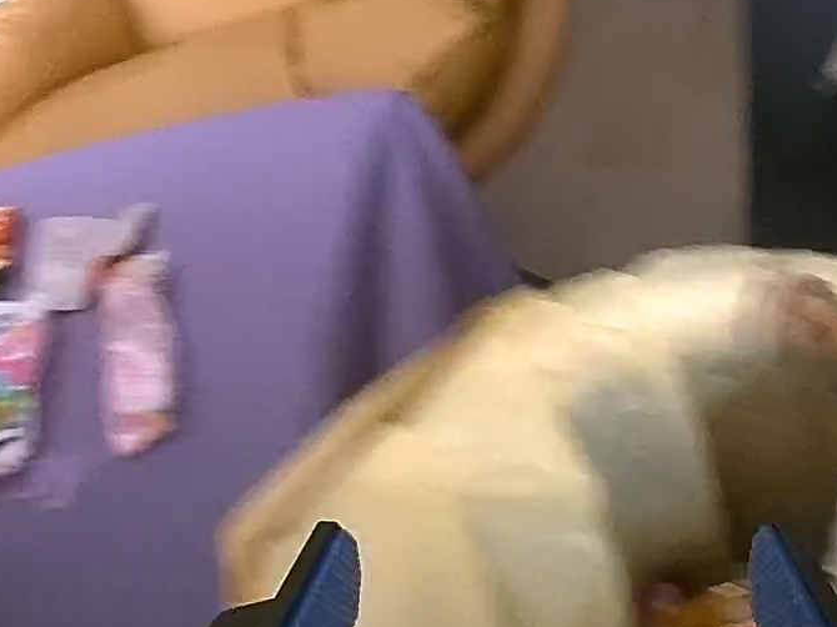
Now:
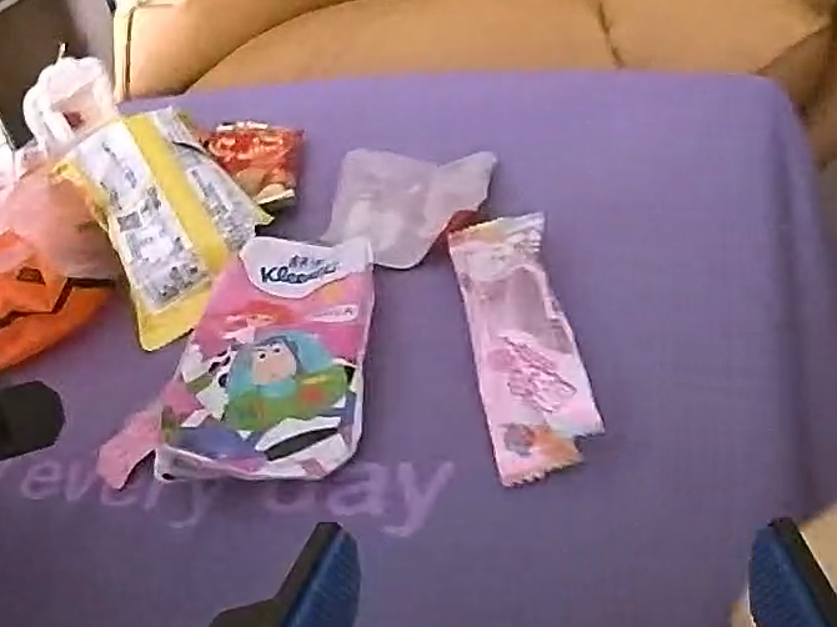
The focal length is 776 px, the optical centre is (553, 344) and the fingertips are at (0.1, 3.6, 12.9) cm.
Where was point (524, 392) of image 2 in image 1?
[133, 388]
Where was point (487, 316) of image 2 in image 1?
[114, 335]
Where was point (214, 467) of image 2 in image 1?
out of view
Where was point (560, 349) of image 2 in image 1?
[152, 350]
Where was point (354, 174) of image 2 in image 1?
[50, 238]
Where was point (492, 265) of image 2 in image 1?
[118, 296]
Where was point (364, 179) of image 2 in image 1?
[57, 241]
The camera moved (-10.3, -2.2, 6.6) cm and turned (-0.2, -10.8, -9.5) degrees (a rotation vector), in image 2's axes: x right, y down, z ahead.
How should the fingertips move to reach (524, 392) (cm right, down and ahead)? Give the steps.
In image 1: (133, 388)
Lens distortion: too large to triangulate
Depth by eye ≈ 23.7 cm
Right of the camera = (x - centre x) · depth / focal length = (524 - 553) · 23.7 / 776 = -0.9 cm
Down from the camera = (y - centre y) · depth / focal length = (392 - 344) · 23.7 / 776 = 1.5 cm
Offset = (right, down, depth) - fingertips = (-0.9, 1.5, 23.7) - (0.1, 3.6, 12.9) = (-1.0, -2.1, 10.8) cm
Between the fingers? no
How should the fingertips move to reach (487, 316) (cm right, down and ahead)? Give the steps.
In image 1: (114, 335)
Lens distortion: too large to triangulate
Depth by eye ≈ 25.8 cm
Right of the camera = (x - centre x) · depth / focal length = (487 - 553) · 25.8 / 776 = -2.2 cm
Down from the camera = (y - centre y) · depth / focal length = (316 - 344) · 25.8 / 776 = -0.9 cm
Offset = (right, down, depth) - fingertips = (-2.2, -0.9, 25.8) - (0.1, 3.6, 12.9) = (-2.3, -4.5, 12.9) cm
Between the fingers? no
